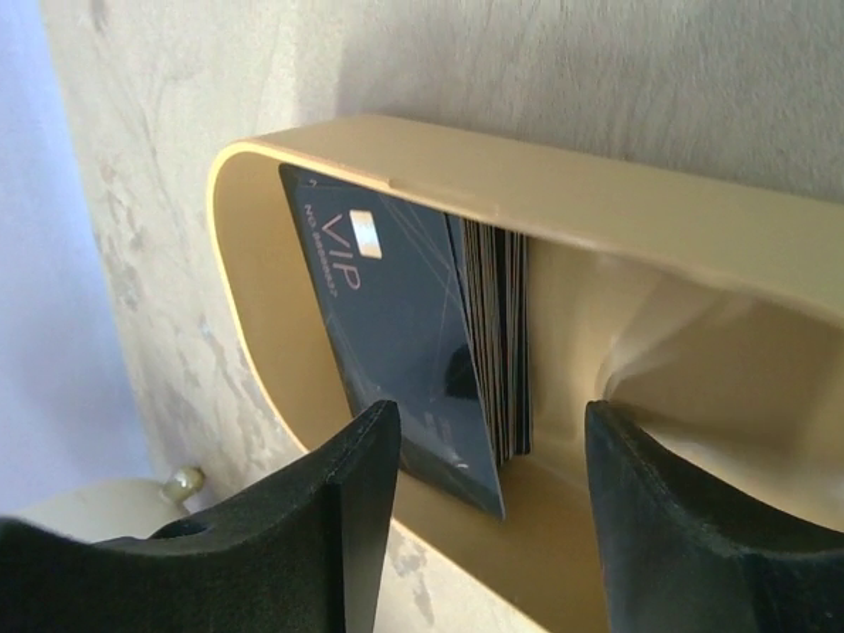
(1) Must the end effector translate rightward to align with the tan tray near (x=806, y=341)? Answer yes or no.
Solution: Yes.
